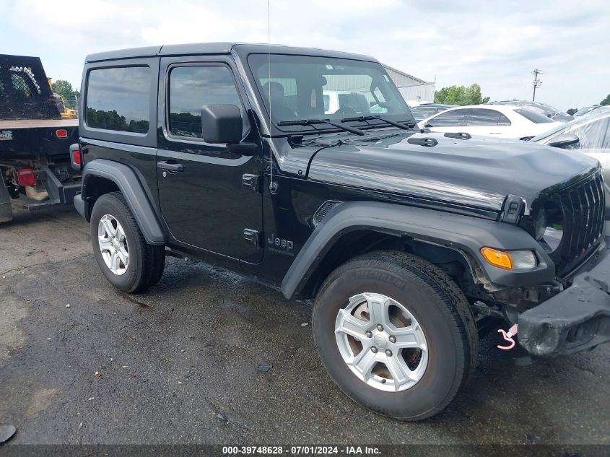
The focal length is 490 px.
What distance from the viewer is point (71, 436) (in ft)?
8.78

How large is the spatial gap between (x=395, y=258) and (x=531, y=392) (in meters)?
1.32

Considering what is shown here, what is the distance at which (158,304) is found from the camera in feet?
14.2

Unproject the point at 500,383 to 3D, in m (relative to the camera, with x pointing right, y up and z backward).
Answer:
(1.25, -0.99, -3.12)

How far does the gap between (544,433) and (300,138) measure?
2.21 metres

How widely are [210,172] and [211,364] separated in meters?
1.33

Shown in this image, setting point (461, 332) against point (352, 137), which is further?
point (352, 137)

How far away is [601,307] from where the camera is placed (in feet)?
7.54

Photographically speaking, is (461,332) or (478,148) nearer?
(461,332)

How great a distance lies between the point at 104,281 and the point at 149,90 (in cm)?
207

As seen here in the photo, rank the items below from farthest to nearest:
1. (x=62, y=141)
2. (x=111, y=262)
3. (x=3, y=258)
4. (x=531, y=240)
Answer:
1. (x=62, y=141)
2. (x=3, y=258)
3. (x=111, y=262)
4. (x=531, y=240)

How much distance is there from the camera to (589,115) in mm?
5609

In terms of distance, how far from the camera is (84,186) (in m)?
4.55

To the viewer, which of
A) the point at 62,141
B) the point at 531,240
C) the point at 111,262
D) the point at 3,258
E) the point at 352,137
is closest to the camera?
the point at 531,240

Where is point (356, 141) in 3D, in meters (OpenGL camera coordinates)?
(0.35, 0.58, -3.28)

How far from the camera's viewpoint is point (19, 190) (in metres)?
6.98

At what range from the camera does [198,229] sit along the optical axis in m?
3.69

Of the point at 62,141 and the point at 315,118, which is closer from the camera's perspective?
the point at 315,118

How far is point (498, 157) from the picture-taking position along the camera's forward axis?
2.67m

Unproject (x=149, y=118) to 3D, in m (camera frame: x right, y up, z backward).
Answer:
(-1.22, 0.86, -3.83)

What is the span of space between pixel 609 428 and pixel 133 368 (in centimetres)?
291

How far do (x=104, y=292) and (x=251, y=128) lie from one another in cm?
246

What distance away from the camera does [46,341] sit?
3697 mm
